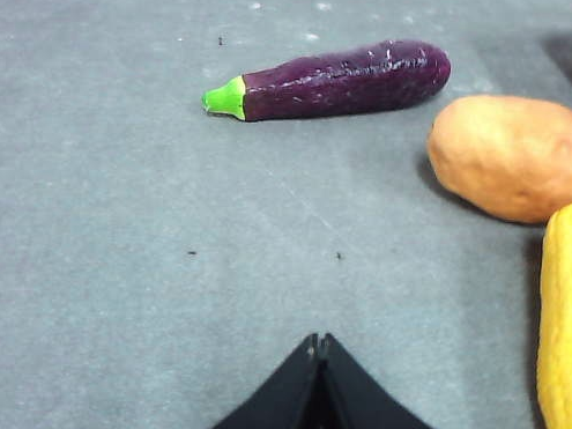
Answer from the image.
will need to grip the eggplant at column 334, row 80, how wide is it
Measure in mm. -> 40
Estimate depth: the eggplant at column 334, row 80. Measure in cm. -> 34
